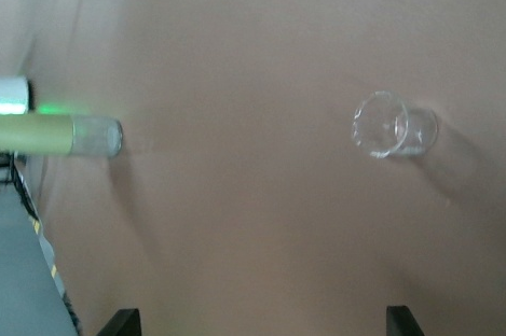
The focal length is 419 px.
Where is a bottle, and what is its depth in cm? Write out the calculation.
Pixel: (37, 134)
Opposite edges: (37, 155), (39, 113)
Apparent span = √((39 - 37)² + (155 - 113)²) = 42 px
True span ≈ 6.8 cm
Distance = focal length × true span / apparent span = 419 × 6.8 / 42 = 67.8 cm
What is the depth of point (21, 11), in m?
1.235
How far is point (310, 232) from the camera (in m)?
0.449
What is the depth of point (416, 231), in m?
0.366
